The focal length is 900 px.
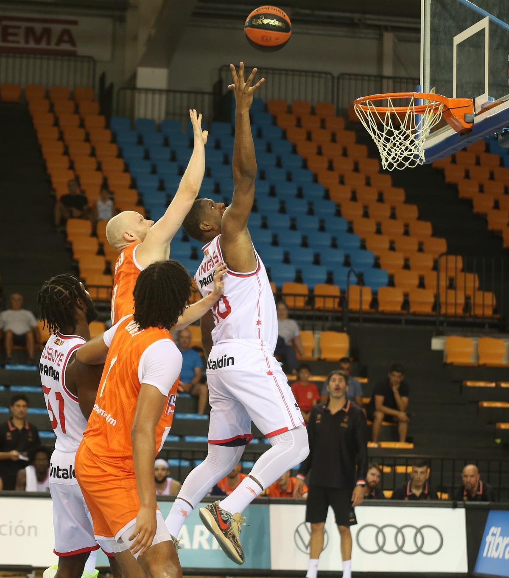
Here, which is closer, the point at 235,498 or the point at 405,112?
the point at 235,498

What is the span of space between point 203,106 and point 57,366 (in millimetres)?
18634

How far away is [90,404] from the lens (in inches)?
188

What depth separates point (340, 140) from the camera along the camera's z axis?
21562mm

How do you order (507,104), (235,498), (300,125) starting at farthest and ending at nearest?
1. (300,125)
2. (507,104)
3. (235,498)

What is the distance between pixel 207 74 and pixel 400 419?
13.4 m

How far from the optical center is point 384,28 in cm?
2439

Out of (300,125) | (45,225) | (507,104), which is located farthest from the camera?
(300,125)

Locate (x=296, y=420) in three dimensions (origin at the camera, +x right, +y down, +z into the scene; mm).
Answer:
(244, 772, 5238)

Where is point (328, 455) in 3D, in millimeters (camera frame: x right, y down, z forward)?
(758, 1720, 9234)

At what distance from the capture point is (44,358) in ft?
16.8

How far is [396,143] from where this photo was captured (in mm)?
7195

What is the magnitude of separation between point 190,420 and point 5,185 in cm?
840

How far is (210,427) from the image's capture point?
5512 millimetres

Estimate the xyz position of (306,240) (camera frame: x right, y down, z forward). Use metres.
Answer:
(1.03, -0.96, 17.94)

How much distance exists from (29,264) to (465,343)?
308 inches

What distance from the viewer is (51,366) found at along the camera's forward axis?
198 inches

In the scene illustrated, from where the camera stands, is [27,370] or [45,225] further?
[45,225]

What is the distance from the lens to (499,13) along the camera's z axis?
24.5ft

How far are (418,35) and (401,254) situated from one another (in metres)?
9.70

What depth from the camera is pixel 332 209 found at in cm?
1884

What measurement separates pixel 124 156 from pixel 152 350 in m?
15.7

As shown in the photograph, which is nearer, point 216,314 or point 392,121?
point 216,314
